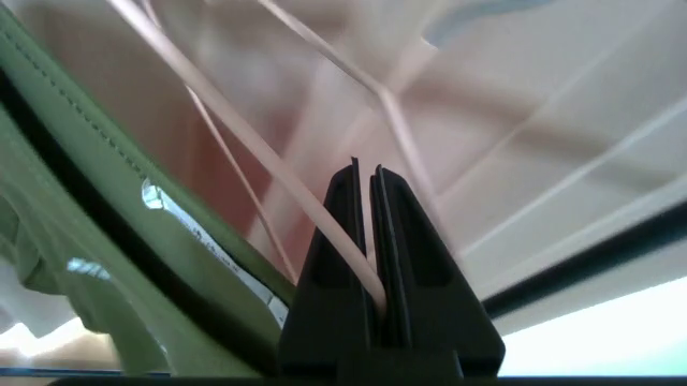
Please report the distance between the lens and the spot at <470, 54>. [millimeters] Roughly is fine. Spell it out.
Three hundred twenty-three millimetres.

Judging by depth only, is the spot at <554, 23> nearer to the viewer than the spot at <478, 106>?
Yes.

How far is the spot at <661, 72> from me, looking through this camera? [millimeters] Roughly is fine. Spell it out.
Three hundred thirty-seven millimetres.

What distance is the spot at <587, 48> from the camera at? [millimeters] Roughly is fine. Spell it out.
Three hundred fifteen millimetres.

At what distance from the camera does the spot at <472, 100> appear? [millimeters] Roughly is fine. Spell it out.
Three hundred sixty-five millimetres.

Say how far the spot at <478, 106> is from the spot at <554, 23>. [millimeters] Roughly is fine. Spell it out.
Ninety-nine millimetres.

What's the camera's distance to the spot at <629, 46>? [millimeters] Roughly is fine. Spell it out.
Three hundred thirteen millimetres.

